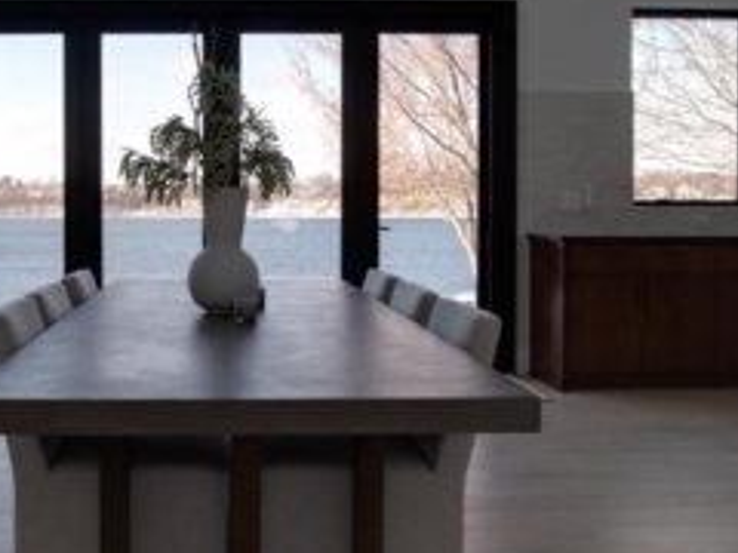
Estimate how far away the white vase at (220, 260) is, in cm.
306.6
